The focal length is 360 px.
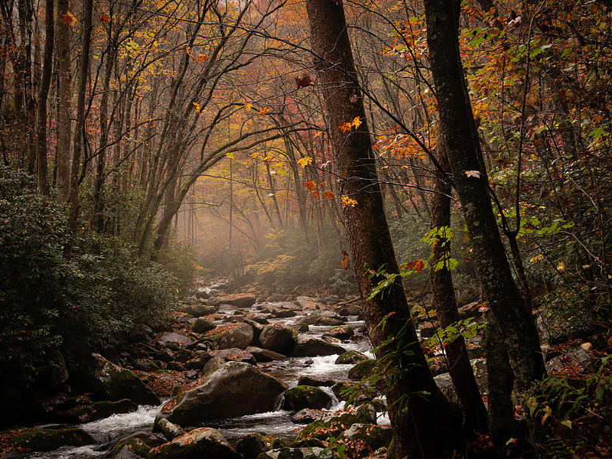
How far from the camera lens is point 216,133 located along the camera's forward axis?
18.5m

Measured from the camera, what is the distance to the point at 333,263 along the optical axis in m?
21.0

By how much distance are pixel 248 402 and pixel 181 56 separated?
1215cm

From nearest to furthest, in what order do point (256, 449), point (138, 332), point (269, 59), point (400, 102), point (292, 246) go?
1. point (256, 449)
2. point (138, 332)
3. point (269, 59)
4. point (400, 102)
5. point (292, 246)

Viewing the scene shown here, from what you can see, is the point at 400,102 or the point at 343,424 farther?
the point at 400,102

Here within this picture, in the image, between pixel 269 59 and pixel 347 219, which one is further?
pixel 269 59

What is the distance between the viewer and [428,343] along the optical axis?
2902 mm

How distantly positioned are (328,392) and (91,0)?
31.4 feet

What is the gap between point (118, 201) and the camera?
1147 centimetres

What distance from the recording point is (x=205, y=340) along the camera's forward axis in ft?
35.9

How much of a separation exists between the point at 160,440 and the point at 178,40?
13416mm

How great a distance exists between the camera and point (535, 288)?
856 cm

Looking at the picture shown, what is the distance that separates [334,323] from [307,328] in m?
1.22

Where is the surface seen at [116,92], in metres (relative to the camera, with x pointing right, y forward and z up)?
(-6.42, 12.37, 4.64)

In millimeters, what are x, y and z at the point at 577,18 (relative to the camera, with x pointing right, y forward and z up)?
(3070, 3964, 2382)

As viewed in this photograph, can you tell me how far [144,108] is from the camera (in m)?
17.3

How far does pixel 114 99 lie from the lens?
1222cm

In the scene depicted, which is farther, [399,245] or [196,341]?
[399,245]

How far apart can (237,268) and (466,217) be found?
26.1 metres

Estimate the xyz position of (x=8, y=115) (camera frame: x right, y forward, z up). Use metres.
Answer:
(-7.41, 9.14, 2.83)

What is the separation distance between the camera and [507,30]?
3629 mm

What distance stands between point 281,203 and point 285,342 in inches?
831

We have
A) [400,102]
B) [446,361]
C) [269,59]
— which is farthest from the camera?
[400,102]
